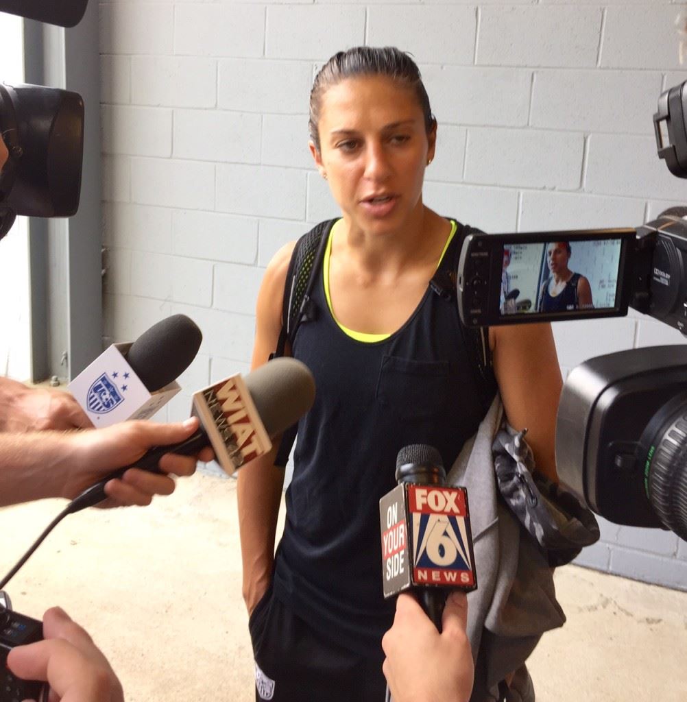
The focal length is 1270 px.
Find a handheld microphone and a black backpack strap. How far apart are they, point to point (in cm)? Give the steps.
Handheld microphone: at (233, 420), depth ≈ 117.1 cm
Black backpack strap: at (299, 305), depth ≈ 155.5 cm
Gap in the image plane ≈ 12.9 cm
Depth gap = 155.5 − 117.1 = 38.4 cm
Straight-line distance = √(gap in the image plane² + depth gap²) = √(12.9² + 38.4²) = 40.5 cm
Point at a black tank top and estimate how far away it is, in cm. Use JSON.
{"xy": [365, 454], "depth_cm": 149.6}
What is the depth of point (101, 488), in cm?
116.4
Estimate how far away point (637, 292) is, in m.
1.126
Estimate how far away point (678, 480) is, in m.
1.007
